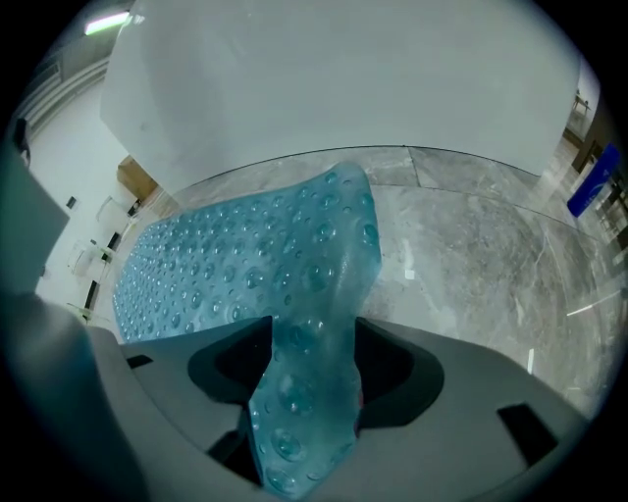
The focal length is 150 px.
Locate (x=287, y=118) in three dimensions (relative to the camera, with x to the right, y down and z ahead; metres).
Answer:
(-0.050, -0.244, 0.224)

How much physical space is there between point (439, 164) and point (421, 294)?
215mm

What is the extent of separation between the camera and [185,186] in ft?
1.533

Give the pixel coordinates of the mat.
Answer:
(314, 325)

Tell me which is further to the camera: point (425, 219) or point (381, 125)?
point (381, 125)

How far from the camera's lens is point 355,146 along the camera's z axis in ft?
0.805

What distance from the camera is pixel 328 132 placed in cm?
23.4

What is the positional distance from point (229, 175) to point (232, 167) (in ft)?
0.088

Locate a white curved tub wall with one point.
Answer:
(343,79)

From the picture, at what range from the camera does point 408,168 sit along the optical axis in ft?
0.613

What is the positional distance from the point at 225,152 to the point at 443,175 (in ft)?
1.535

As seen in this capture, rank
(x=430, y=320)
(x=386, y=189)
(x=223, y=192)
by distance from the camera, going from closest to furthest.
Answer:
(x=430, y=320), (x=386, y=189), (x=223, y=192)

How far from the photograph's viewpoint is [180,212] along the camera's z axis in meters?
0.364

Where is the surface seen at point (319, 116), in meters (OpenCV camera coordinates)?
(0.010, -0.233, 0.211)

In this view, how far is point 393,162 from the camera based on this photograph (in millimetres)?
200

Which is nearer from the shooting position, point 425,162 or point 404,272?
point 404,272

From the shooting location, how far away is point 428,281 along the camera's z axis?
109 mm

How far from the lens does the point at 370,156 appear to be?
0.725 ft

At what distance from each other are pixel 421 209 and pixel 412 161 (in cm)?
11.3
